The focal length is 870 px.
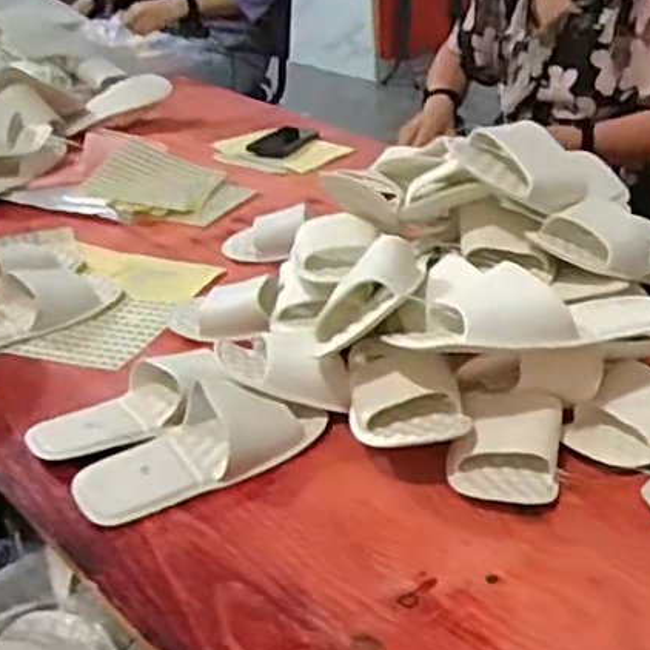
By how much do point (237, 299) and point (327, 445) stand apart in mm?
273

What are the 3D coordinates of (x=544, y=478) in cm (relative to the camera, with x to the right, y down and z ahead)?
(19.1, 13.4, 74.0)

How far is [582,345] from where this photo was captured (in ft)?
2.49

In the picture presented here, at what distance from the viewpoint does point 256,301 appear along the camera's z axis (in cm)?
103.5

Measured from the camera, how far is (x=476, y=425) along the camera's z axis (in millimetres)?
762

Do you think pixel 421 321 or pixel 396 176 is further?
pixel 396 176

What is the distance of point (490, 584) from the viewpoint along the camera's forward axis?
0.66 metres

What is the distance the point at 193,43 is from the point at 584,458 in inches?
73.46

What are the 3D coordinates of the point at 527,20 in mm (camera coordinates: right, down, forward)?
(377, -563, 1599)

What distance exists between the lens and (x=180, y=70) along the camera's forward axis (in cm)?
224.6

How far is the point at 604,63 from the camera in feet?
4.84

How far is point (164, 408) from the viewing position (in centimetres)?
89.1

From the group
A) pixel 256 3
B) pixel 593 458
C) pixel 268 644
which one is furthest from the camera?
pixel 256 3

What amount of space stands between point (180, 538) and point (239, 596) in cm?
8.5

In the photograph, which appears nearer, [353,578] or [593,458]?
[353,578]

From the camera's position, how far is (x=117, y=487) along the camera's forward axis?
778 mm

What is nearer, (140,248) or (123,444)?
(123,444)

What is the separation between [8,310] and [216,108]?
0.93 meters

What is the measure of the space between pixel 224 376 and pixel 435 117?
921mm

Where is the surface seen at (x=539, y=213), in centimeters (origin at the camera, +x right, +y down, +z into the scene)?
(22.3, -11.6, 88.7)

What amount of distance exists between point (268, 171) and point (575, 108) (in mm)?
559

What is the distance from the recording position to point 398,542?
70.8cm

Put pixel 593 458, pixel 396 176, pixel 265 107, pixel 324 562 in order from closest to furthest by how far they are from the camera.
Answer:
pixel 324 562 → pixel 593 458 → pixel 396 176 → pixel 265 107
